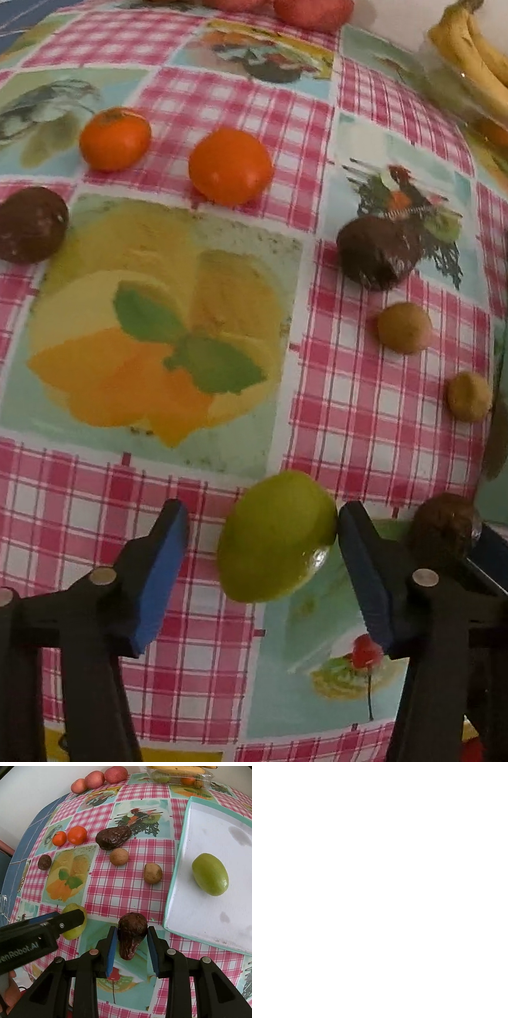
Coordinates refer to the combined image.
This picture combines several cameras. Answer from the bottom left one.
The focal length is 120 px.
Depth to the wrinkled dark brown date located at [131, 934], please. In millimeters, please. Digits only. 110
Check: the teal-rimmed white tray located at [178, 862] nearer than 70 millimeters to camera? no
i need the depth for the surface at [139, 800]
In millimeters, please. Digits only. 201
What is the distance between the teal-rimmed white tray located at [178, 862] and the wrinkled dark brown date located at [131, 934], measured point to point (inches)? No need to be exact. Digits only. 4
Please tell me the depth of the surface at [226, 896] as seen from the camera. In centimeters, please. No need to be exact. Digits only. 11
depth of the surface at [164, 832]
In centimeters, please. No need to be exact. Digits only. 17
